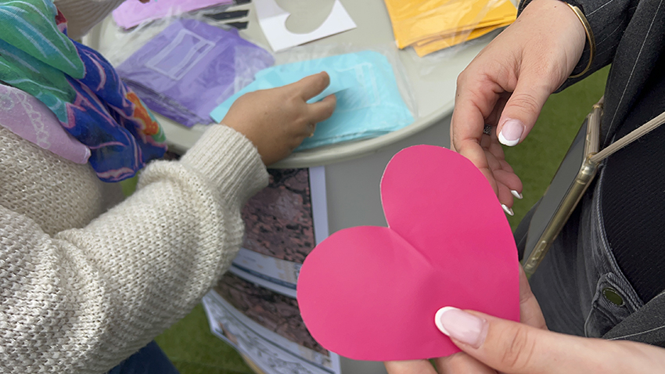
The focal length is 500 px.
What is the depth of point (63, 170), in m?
0.39
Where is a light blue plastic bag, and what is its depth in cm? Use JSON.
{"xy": [351, 91], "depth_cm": 52.7}
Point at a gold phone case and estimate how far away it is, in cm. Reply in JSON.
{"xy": [563, 195], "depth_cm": 42.8}
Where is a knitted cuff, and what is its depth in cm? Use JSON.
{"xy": [228, 163], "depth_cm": 44.9}
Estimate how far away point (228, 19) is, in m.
0.61
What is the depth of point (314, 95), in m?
0.51
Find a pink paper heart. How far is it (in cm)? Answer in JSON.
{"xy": [413, 263], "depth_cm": 33.3}
